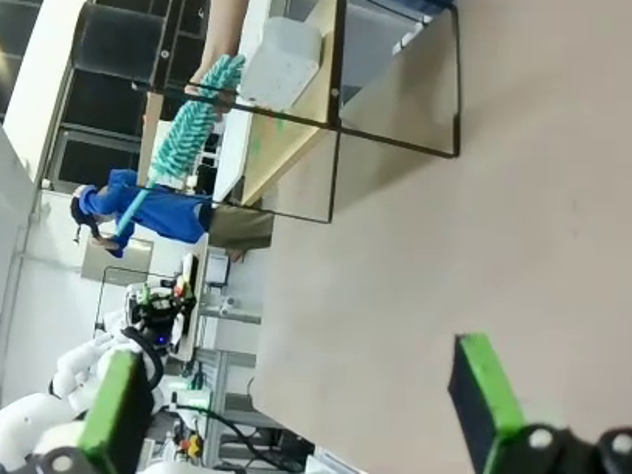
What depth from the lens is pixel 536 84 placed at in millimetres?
488

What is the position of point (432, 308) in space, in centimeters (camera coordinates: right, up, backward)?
(13.0, -8.0, -61.3)

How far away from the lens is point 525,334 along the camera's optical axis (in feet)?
1.50

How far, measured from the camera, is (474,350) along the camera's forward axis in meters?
0.14

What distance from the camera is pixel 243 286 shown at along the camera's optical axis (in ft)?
16.06

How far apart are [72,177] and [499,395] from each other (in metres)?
5.66

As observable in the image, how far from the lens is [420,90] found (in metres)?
0.72

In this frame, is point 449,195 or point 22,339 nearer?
point 449,195

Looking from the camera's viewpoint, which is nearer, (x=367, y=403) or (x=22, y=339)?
(x=367, y=403)

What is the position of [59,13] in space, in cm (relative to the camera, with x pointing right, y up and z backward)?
(-248.9, 217.7, -475.1)

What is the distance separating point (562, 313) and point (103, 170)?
17.830 ft

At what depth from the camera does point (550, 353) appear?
0.42m

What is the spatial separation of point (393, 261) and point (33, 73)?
5.11 meters

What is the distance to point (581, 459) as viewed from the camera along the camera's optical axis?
4.12 inches

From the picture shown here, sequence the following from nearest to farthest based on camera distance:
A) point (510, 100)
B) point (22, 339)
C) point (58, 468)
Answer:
point (58, 468) → point (510, 100) → point (22, 339)

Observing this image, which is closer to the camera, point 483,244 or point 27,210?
point 483,244

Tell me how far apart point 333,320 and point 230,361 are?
6.181 ft

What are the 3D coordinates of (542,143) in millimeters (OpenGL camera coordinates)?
(206, 81, -472)

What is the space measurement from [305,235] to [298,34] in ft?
1.74

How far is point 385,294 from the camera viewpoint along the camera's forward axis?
0.73 m

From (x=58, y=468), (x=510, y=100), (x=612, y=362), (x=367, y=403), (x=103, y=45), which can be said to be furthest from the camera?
(x=367, y=403)

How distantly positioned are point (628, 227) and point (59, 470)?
1.285 feet

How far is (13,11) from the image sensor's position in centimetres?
454.5
